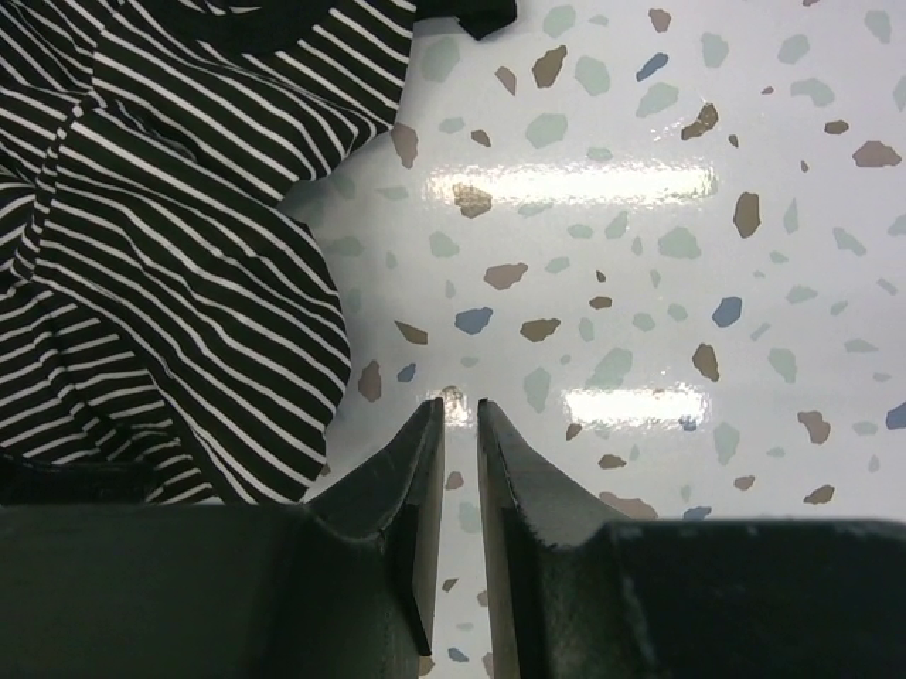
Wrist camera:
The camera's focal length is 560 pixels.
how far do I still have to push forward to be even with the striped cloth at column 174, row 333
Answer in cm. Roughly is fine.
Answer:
Close to 7 centimetres.
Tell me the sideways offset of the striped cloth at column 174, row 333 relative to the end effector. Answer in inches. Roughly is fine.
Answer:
Approximately 5 inches left.
